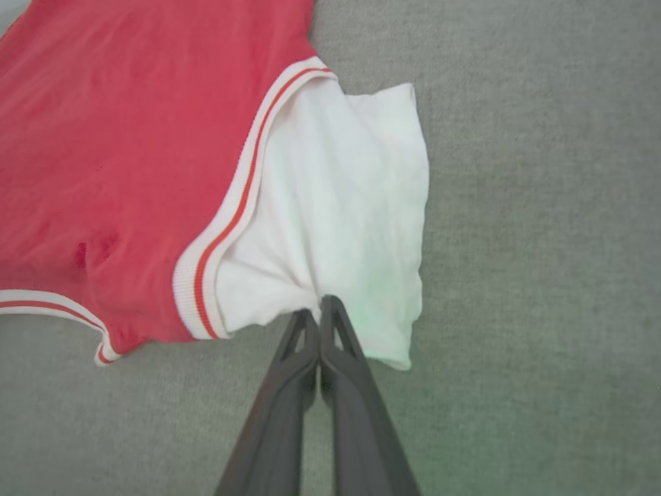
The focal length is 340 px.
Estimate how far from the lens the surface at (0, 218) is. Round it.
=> ~21 cm.
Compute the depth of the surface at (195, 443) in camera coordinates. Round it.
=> ~16 cm.
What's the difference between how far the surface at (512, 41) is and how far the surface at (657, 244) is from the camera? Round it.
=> ~4 cm.
